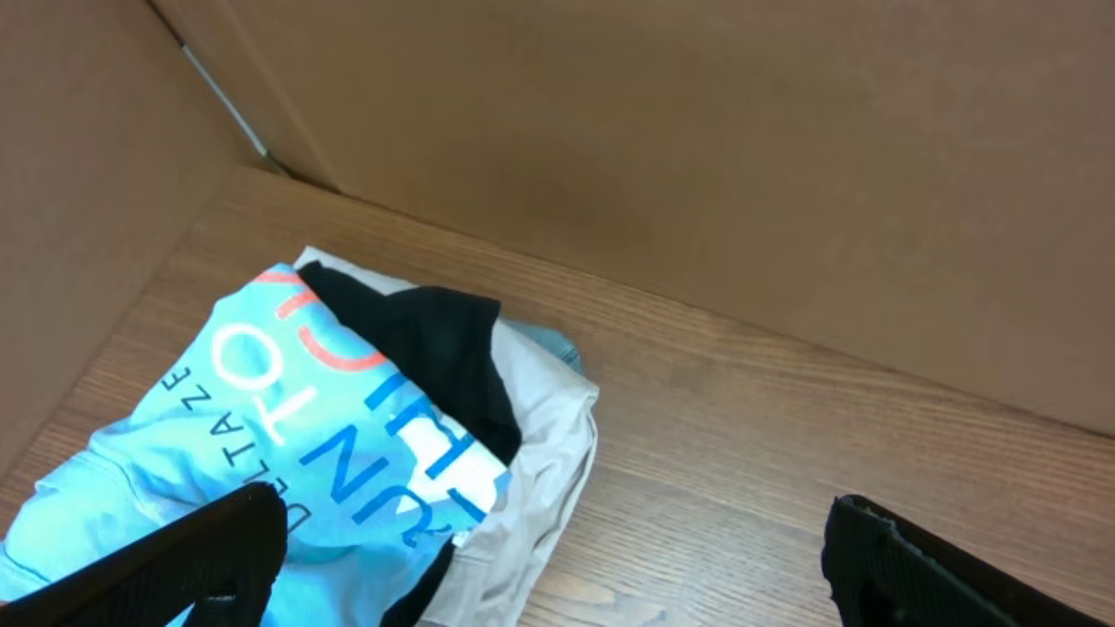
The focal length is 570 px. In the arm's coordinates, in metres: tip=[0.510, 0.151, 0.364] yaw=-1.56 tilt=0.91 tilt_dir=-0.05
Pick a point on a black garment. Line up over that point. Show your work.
Black garment: pixel (438, 356)
Spot straight below the gripper: (518, 573)
Gap right in the image ≈ -0.061 m
Gap up in the image ≈ 0.132 m
Image right, in the arm's axes = (cos(yaw), sin(yaw)) = (cos(-1.56), sin(-1.56)) = (0.011, -1.000)
Image up, in the arm's axes = (-sin(yaw), cos(yaw)) = (1.000, 0.011)
Move = gap right * image right + gap up * image up = -0.061 * (0.011, -1.000) + 0.132 * (1.000, 0.011) = (0.131, 0.062) m
New position = tip + move = (0.510, 0.151) + (0.131, 0.062) = (0.641, 0.213) m
Distance to move = sqrt(0.131^2 + 0.062^2) = 0.145 m
Lined up before moving (within 0.02 m)? 0.145 >= 0.02, so no
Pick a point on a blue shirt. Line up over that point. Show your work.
Blue shirt: pixel (229, 455)
Spot straight below the gripper: (518, 573)
Gap right in the image ≈ -0.148 m
Gap up in the image ≈ 0.048 m
Image right, in the arm's axes = (cos(yaw), sin(yaw)) = (cos(-1.56), sin(-1.56)) = (0.011, -1.000)
Image up, in the arm's axes = (-sin(yaw), cos(yaw)) = (1.000, 0.011)
Move = gap right * image right + gap up * image up = -0.148 * (0.011, -1.000) + 0.048 * (1.000, 0.011) = (0.046, 0.149) m
New position = tip + move = (0.510, 0.151) + (0.046, 0.149) = (0.556, 0.300) m
Distance to move = sqrt(0.046^2 + 0.149^2) = 0.156 m
Lined up before moving (within 0.02 m)? 0.156 >= 0.02, so no
